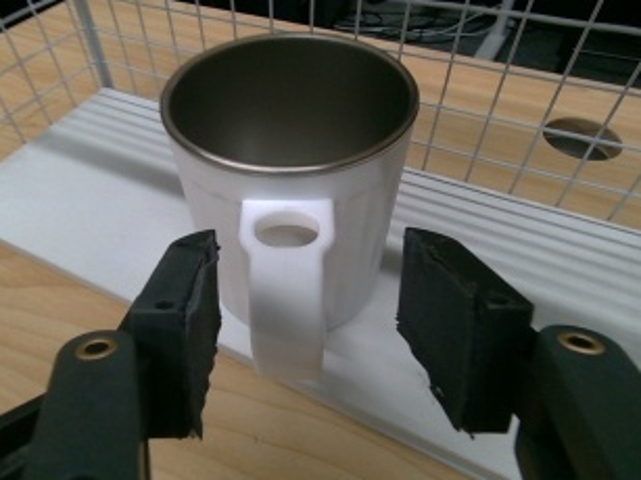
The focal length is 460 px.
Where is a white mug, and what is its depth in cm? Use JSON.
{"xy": [291, 105], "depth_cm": 20.7}
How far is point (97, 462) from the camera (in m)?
0.05
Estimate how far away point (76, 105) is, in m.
0.37
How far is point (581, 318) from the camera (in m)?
0.21
